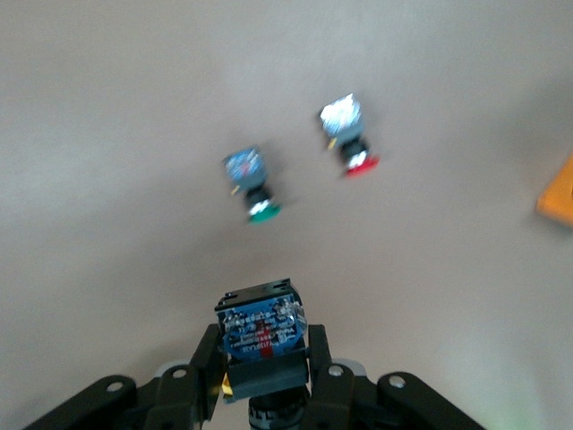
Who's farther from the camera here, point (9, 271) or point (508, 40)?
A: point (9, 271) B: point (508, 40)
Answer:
A
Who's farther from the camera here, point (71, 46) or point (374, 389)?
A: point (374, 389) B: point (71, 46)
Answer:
B
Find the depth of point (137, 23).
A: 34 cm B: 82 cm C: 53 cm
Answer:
A
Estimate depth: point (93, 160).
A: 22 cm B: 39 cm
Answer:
B
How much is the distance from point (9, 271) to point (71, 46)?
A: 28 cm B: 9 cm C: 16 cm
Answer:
A
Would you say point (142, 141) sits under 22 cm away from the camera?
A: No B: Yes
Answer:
A
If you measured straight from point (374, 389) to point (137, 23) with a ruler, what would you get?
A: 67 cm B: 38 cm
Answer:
B
